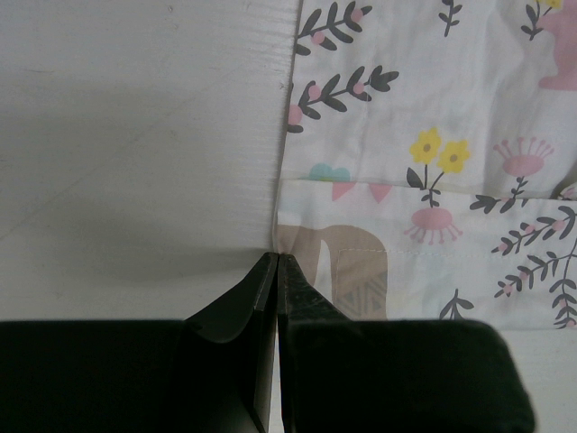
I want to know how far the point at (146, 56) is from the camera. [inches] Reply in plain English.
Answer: The point at (146, 56) is at a depth of 4.7 inches.
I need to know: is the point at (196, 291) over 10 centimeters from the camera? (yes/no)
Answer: Yes
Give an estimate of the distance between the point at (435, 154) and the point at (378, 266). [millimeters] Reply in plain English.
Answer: The segment joining the point at (435, 154) and the point at (378, 266) has a length of 54 millimeters.
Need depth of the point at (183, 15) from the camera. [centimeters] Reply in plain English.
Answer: The estimated depth of the point at (183, 15) from the camera is 11.8 centimeters.
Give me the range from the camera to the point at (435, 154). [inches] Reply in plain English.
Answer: The range from the camera to the point at (435, 154) is 5.8 inches.
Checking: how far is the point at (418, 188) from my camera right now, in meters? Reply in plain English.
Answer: The camera is separated from the point at (418, 188) by 0.149 meters.
